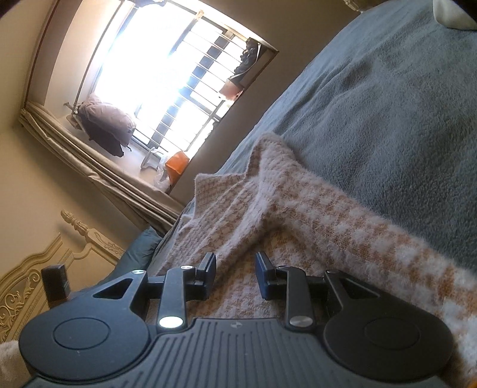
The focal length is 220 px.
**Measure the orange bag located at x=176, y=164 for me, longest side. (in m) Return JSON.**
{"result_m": 0.24}

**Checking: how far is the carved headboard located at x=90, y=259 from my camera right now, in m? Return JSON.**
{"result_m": 1.33}

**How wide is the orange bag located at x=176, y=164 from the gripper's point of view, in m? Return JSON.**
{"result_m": 0.17}

